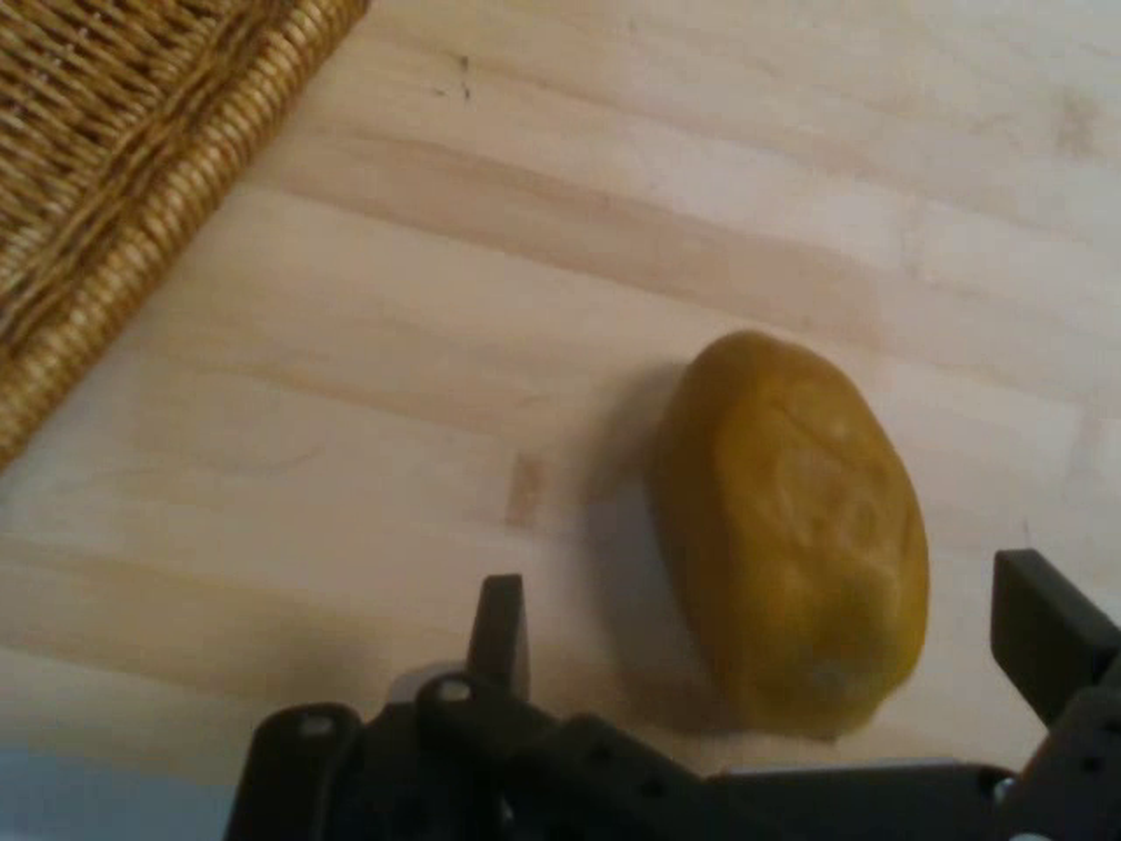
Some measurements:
[request] is the potato at pixel x=797, y=524 over 33 mm wide
[reply] Yes.
[request] The potato at pixel x=797, y=524 — real length?
[reply] 91 mm or so.
[request] Report the depth value at the potato at pixel x=797, y=524.
[reply] Approximately 216 mm.
